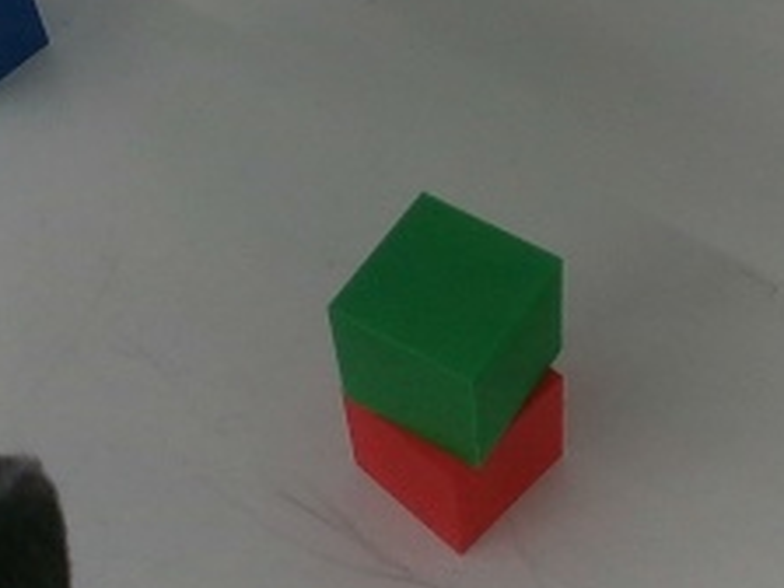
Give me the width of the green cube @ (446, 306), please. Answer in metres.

About 0.064 m.

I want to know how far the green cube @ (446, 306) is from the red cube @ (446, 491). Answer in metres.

About 0.071 m.

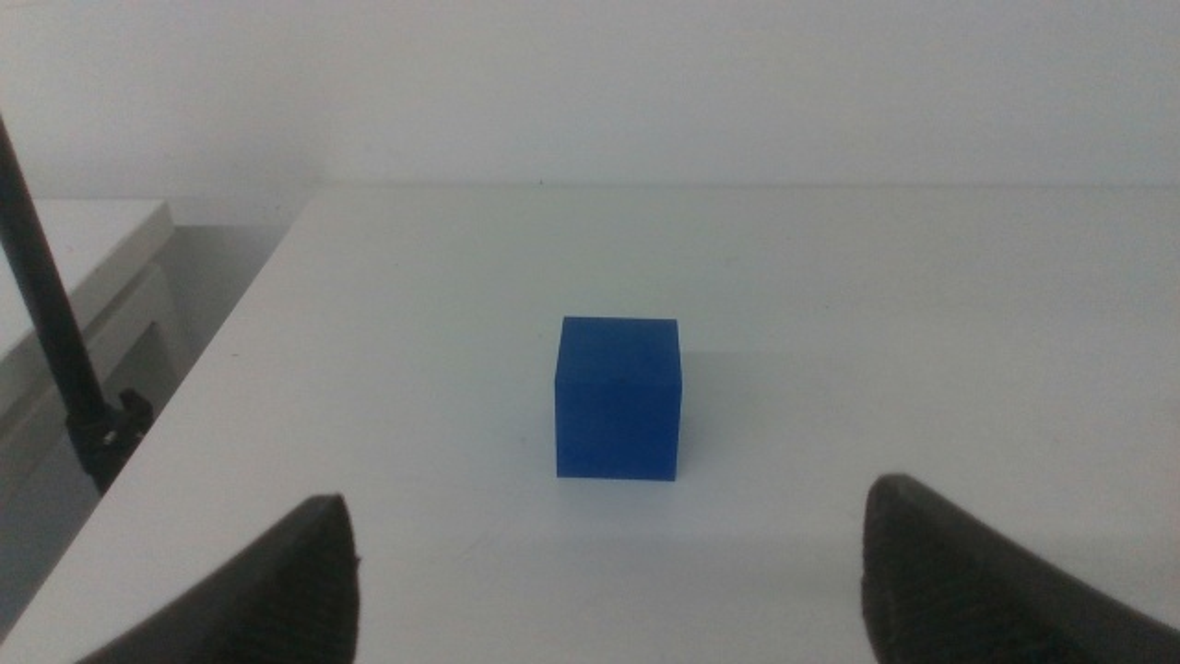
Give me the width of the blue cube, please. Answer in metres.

About 0.049 m.

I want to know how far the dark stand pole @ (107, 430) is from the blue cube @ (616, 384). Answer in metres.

About 0.321 m.

